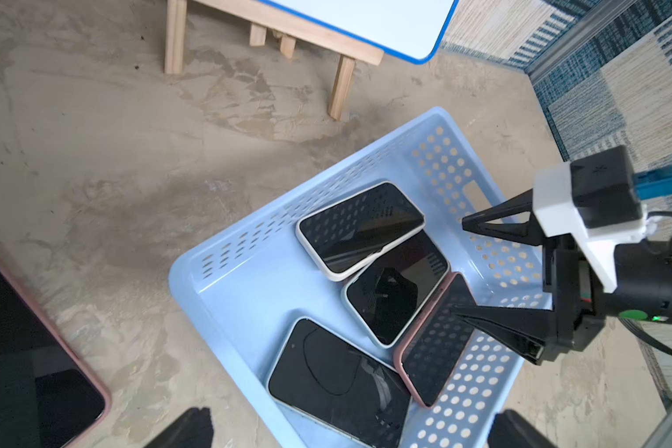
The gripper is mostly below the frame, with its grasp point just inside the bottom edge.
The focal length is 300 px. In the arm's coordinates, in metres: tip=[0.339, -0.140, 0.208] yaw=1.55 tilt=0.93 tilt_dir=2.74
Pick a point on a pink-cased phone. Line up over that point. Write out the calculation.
Pink-cased phone: pixel (435, 301)
Going straight down, the gripper lands at: (278, 402)
Offset right in the picture: about 0.183 m
Offset up in the picture: about 0.089 m
Picture right, in the arm's axes = (cos(yaw), sin(yaw)) = (cos(1.55), sin(1.55)) = (0.021, 1.000)
Picture up, in the arm's axes = (-sin(yaw), cos(yaw)) = (-1.000, 0.021)
Move = offset right * picture right + offset up * picture up = 0.183 * (0.021, 1.000) + 0.089 * (-1.000, 0.021) = (-0.085, 0.185) m
New position = tip + move = (0.339, -0.140) + (-0.085, 0.185) = (0.254, 0.045) m
Distance to move = sqrt((-0.085)^2 + 0.185^2) = 0.204 m
Lined up before the move (within 0.02 m)? 0.204 >= 0.02, so no
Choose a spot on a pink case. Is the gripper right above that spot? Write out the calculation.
Pink case: pixel (107, 398)
Going straight down, the gripper lands at: (278, 402)
Offset right in the picture: about -0.102 m
Offset up in the picture: about 0.001 m
Picture right, in the arm's axes = (cos(yaw), sin(yaw)) = (cos(1.55), sin(1.55)) = (0.021, 1.000)
Picture up, in the arm's axes = (-sin(yaw), cos(yaw)) = (-1.000, 0.021)
Move = offset right * picture right + offset up * picture up = -0.102 * (0.021, 1.000) + 0.001 * (-1.000, 0.021) = (-0.003, -0.102) m
New position = tip + move = (0.339, -0.140) + (-0.003, -0.102) = (0.336, -0.242) m
Distance to move = sqrt((-0.003)^2 + (-0.102)^2) = 0.102 m
Lined up (within 0.02 m)? 0.102 >= 0.02, so no
